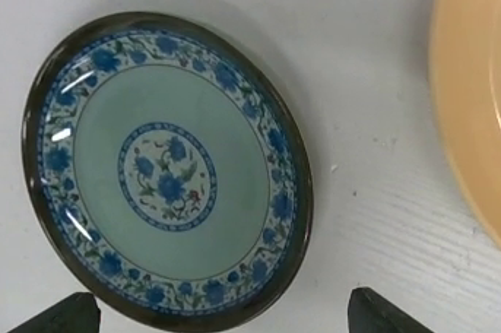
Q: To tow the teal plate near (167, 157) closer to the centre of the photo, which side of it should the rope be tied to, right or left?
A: Right
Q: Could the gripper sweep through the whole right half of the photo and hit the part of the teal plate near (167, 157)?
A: No
